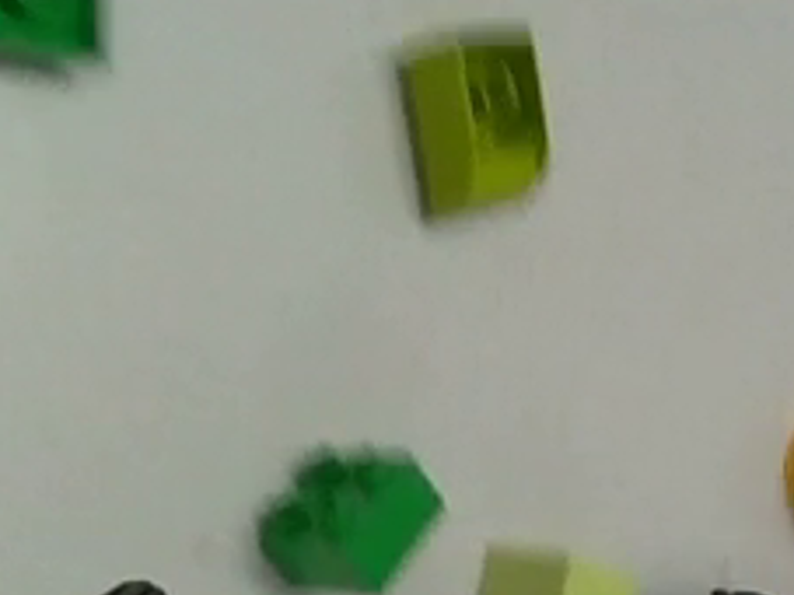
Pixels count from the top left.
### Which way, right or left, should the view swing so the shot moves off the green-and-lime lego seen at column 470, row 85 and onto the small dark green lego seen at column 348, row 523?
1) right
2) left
2

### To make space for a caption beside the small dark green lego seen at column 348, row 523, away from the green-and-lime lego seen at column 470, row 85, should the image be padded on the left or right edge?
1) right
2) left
2

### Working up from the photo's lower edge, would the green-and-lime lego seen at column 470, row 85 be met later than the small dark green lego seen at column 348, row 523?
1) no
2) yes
2

